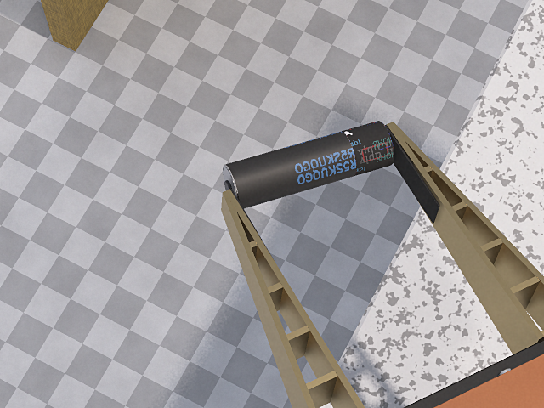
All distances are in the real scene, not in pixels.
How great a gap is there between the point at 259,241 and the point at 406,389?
0.162 m

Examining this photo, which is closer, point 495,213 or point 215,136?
point 495,213

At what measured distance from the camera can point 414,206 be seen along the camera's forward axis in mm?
1603

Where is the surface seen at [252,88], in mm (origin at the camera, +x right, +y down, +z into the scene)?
(-22, -135, 1653)

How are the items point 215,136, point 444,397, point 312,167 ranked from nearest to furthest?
point 444,397
point 312,167
point 215,136

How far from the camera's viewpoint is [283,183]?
0.535 meters

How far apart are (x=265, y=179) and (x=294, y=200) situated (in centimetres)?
107.2

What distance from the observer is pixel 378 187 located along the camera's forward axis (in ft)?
5.284

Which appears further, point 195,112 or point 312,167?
point 195,112

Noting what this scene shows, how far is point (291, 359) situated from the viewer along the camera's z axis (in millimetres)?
492

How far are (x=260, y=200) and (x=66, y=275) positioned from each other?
1063 millimetres

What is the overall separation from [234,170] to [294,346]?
73 millimetres

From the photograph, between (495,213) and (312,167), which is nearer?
(312,167)

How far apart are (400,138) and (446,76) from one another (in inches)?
44.49

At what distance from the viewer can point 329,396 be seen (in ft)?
1.652

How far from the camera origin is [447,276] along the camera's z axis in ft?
2.189

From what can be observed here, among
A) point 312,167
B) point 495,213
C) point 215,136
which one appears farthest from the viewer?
point 215,136

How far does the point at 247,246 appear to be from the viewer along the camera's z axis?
517mm

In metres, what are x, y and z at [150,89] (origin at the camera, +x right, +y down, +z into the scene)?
(-0.142, -0.134, 1.652)

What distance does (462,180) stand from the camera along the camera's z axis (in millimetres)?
684

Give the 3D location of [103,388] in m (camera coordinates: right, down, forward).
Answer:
(-0.183, 0.200, 1.527)

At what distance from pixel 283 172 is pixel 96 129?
3.680 feet

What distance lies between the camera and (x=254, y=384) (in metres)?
1.529
